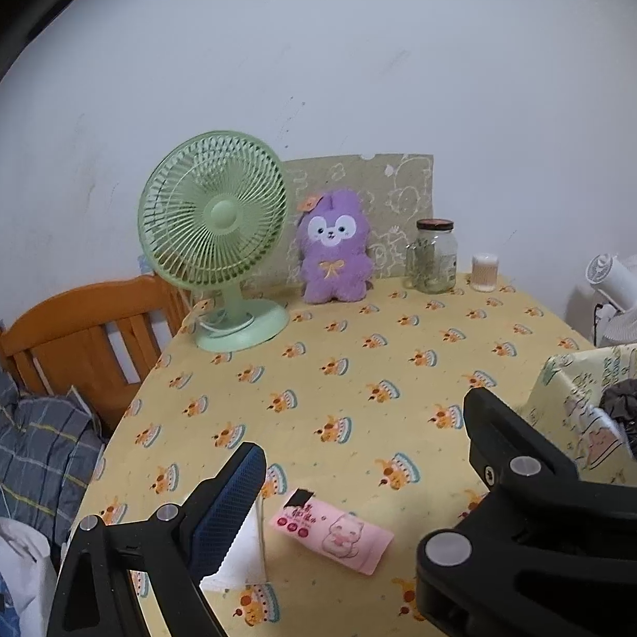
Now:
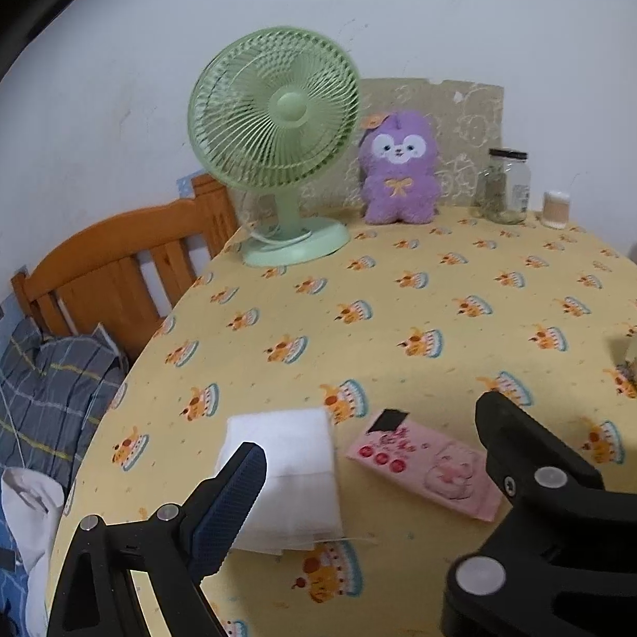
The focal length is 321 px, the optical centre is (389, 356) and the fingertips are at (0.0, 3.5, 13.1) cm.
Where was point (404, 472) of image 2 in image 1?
[307, 537]
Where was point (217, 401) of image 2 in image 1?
[177, 478]
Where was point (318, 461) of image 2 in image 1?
[249, 526]
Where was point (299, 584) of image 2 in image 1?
[238, 613]
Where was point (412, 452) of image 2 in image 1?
[313, 523]
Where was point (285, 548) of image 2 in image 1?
[228, 587]
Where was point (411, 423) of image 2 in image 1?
[315, 500]
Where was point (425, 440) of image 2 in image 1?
[323, 514]
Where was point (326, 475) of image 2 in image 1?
[254, 538]
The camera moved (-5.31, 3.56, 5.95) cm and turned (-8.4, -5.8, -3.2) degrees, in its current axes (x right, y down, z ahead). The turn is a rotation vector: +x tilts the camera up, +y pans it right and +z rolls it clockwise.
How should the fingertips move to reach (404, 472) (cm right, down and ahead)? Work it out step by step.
In image 1: (307, 537)
Lens distortion: too large to triangulate
Depth by eye ≈ 16.6 cm
Right of the camera ≈ 0.8 cm
Down from the camera ≈ 6.3 cm
Offset = (right, down, depth) - fingertips = (0.8, 6.3, 16.6) - (0.0, 3.5, 13.1) = (0.8, 2.8, 3.5) cm
If I closed now, would that point be between the fingertips? no
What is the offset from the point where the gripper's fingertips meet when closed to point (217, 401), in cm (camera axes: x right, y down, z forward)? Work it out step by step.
In image 1: (177, 478)
Lens distortion: too large to triangulate
Depth by eye ≈ 22.1 cm
Right of the camera ≈ -13.3 cm
Down from the camera ≈ 3.5 cm
Offset = (right, down, depth) - fingertips = (-13.3, 3.5, 22.1) - (0.0, 3.5, 13.1) = (-13.3, 0.0, 9.0) cm
If I closed now, would that point be between the fingertips? no
